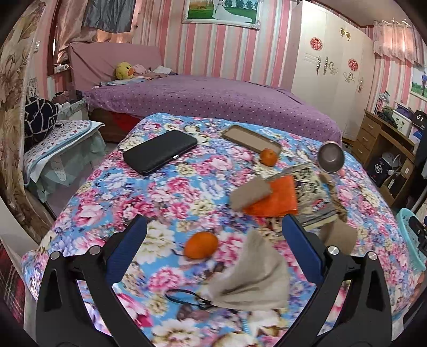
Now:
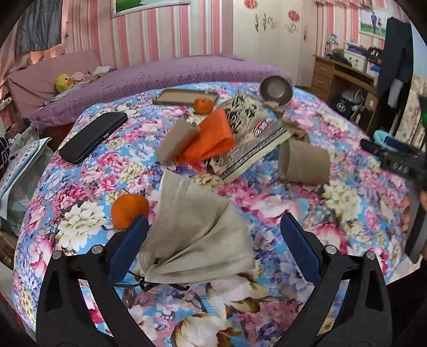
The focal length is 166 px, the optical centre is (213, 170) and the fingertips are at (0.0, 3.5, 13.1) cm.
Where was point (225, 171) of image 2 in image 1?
[281, 230]
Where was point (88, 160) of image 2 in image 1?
[157, 177]
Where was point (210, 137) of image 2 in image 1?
[277, 200]
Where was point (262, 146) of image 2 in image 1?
[315, 221]
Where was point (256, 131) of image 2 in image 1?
[314, 207]
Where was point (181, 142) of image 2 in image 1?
[255, 199]
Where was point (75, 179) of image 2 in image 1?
[142, 192]
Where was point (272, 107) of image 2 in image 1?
[326, 179]
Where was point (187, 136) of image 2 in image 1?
[261, 195]
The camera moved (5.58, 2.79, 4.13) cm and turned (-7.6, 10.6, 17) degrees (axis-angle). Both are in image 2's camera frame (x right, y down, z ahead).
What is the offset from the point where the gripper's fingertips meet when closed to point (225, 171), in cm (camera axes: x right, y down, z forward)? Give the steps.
Match in image 1: (281, 230)
Lens distortion: too large to triangulate
Estimated depth ≈ 17.5 cm
Right of the camera = (x − centre x) × depth ÷ focal length = (225 − 213) × 17.5 ÷ 166 = 1.3 cm
Down from the camera = (y − centre y) × depth ÷ focal length = (171 − 170) × 17.5 ÷ 166 = 0.1 cm
Offset = (right, down, depth) − fingertips = (1.3, 0.1, 17.5) − (0.0, 3.5, 13.1) = (1.3, -3.4, 4.4) cm
Would closing now pinch that exact spot? no
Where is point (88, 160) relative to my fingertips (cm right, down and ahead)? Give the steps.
Match in image 1: (157, 177)
Lens distortion: too large to triangulate
Estimated depth ≈ 19.9 cm
Right of the camera ≈ -19.1 cm
Down from the camera ≈ -1.5 cm
Offset = (right, down, depth) − fingertips = (-19.1, -1.5, 19.9) − (0.0, 3.5, 13.1) = (-19.1, -5.0, 6.8) cm
Would closing now pinch that exact spot? no
